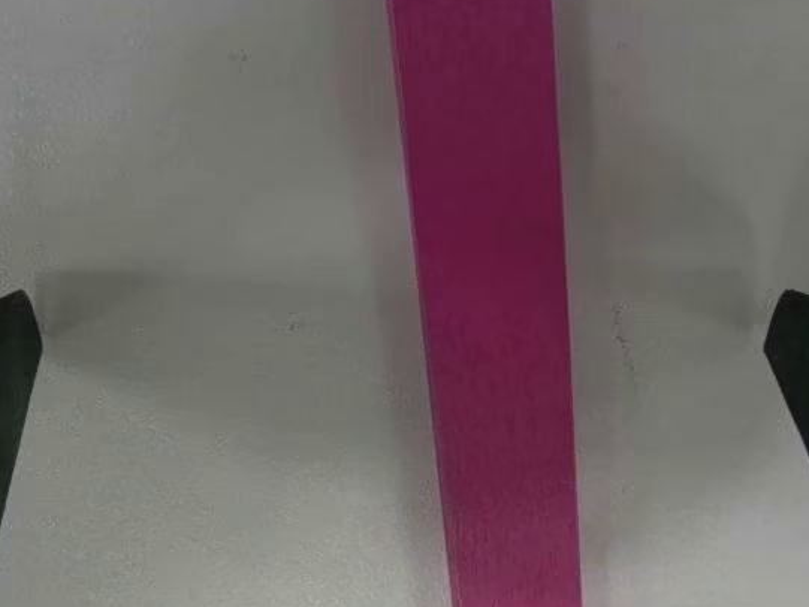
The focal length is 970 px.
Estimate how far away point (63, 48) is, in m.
0.115
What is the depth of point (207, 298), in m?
0.127
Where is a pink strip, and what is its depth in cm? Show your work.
Pixel: (488, 284)
Opposite edges: (419, 294), (567, 282)
Apparent size = √((567 - 419)² + (294 - 282)²) = 148 px
True size ≈ 1.8 cm
Distance from the camera = focal length · true size / apparent size = 970 · 1.8 / 148 = 11.8 cm
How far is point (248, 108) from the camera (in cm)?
11.7
